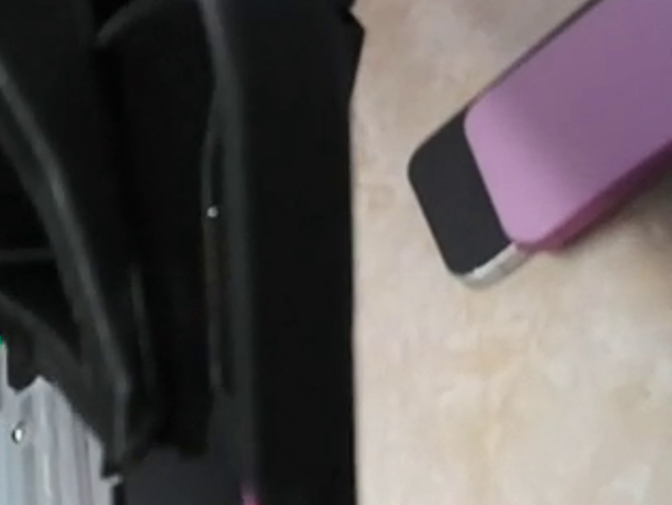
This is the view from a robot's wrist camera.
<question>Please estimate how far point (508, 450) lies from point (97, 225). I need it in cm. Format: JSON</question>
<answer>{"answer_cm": 19.2}</answer>
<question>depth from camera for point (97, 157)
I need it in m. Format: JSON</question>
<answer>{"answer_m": 0.138}</answer>
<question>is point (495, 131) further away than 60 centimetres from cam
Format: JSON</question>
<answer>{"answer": false}</answer>
